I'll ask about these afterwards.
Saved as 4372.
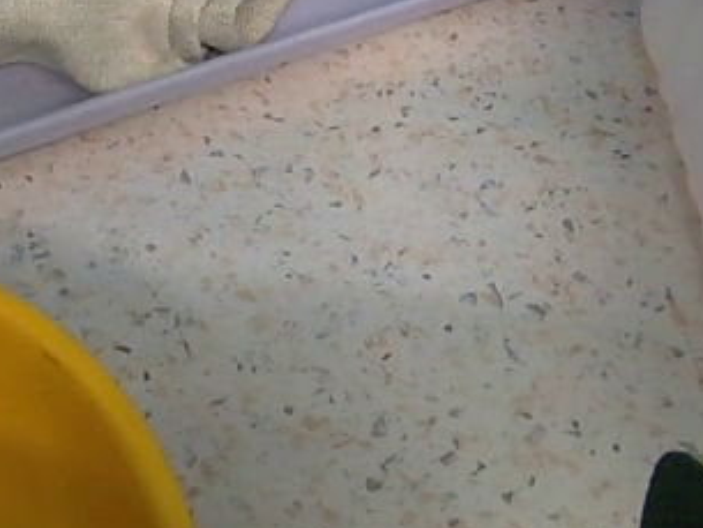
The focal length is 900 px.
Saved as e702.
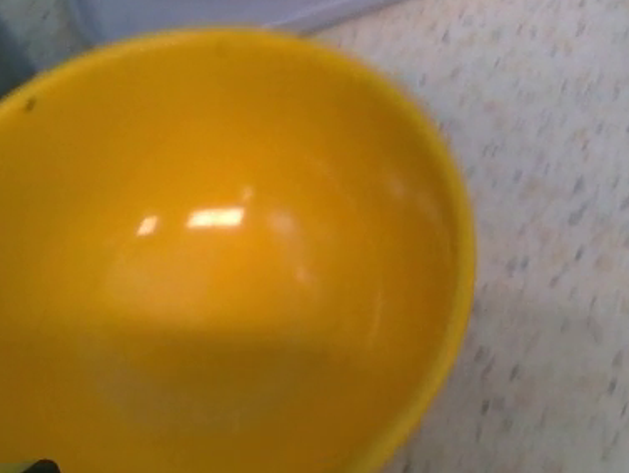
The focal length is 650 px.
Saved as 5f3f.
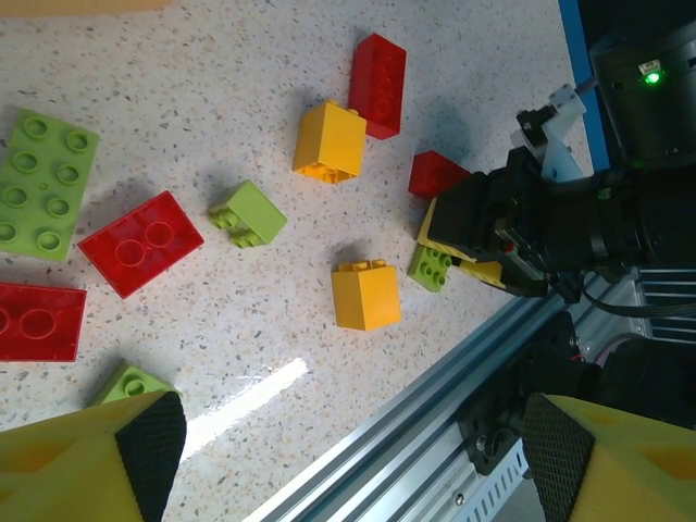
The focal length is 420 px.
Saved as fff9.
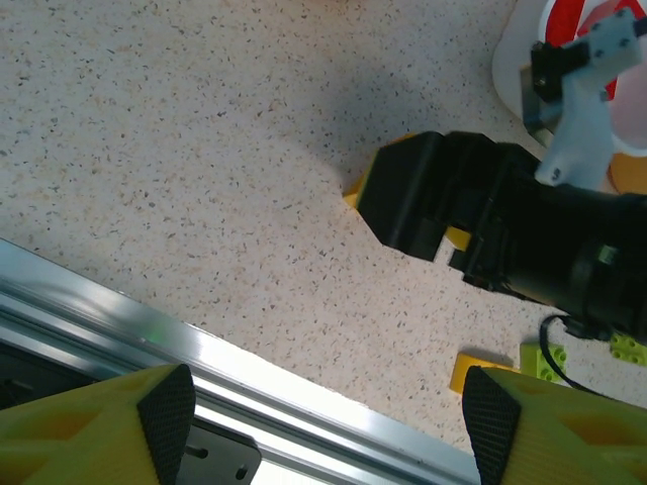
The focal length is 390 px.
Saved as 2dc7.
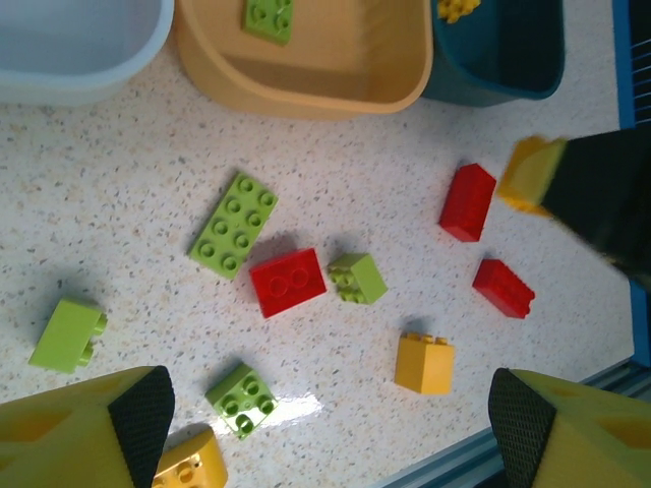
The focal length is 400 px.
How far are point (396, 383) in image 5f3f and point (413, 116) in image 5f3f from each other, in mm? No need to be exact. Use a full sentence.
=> The 3D distance between point (396, 383) in image 5f3f and point (413, 116) in image 5f3f comes to 212 millimeters.
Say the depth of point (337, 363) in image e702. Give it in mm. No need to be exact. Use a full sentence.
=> Seen from the camera, point (337, 363) in image e702 lies at a depth of 154 millimeters.
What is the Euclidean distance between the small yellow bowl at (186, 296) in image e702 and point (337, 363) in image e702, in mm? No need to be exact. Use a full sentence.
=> The actual distance between the small yellow bowl at (186, 296) in image e702 and point (337, 363) in image e702 is close to 43 millimeters.
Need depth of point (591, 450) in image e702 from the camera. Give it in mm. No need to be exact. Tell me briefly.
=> Point (591, 450) in image e702 sits 147 millimeters from the camera.
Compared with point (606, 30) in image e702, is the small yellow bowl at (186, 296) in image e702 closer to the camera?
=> yes
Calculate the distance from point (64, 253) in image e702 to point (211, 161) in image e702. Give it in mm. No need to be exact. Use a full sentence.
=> The Euclidean distance from point (64, 253) in image e702 to point (211, 161) in image e702 measures 41 millimeters.
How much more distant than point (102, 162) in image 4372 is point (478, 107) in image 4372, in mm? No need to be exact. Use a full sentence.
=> The depth of point (478, 107) in image 4372 exceeds that of point (102, 162) in image 4372 by 31 millimeters.
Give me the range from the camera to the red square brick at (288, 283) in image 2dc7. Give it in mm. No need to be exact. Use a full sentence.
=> The camera's distance to the red square brick at (288, 283) in image 2dc7 comes out to 256 millimeters.
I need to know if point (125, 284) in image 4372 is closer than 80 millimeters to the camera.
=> no
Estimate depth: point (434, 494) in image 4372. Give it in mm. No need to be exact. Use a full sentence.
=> Seen from the camera, point (434, 494) in image 4372 lies at a depth of 178 millimeters.
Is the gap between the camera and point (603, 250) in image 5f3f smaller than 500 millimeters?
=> yes
